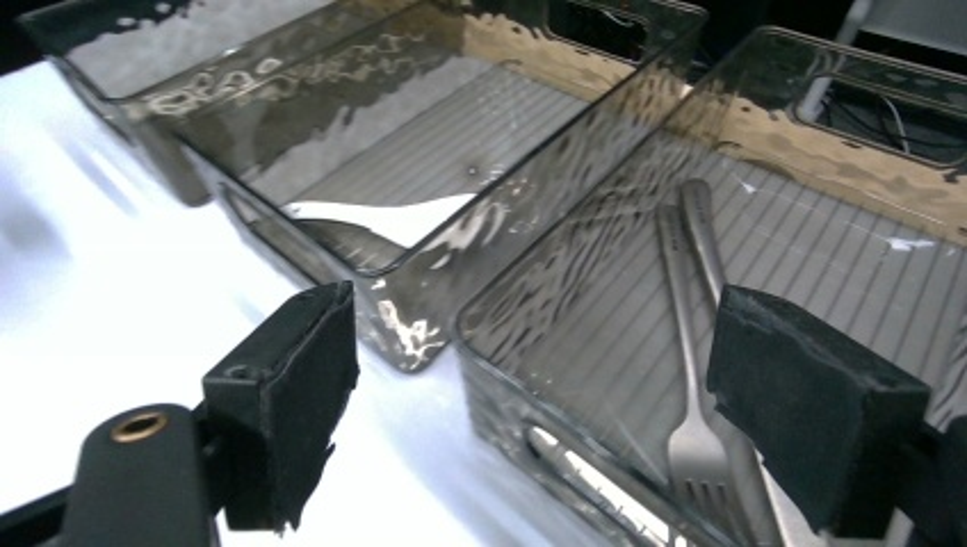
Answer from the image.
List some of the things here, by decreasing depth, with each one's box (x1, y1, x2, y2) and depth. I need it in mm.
- clear plastic bin: [178, 0, 705, 372], 330 mm
- clear plastic bin: [454, 30, 967, 545], 288 mm
- white plastic spoon: [281, 194, 477, 248], 274 mm
- silver metal fork: [657, 205, 753, 545], 197 mm

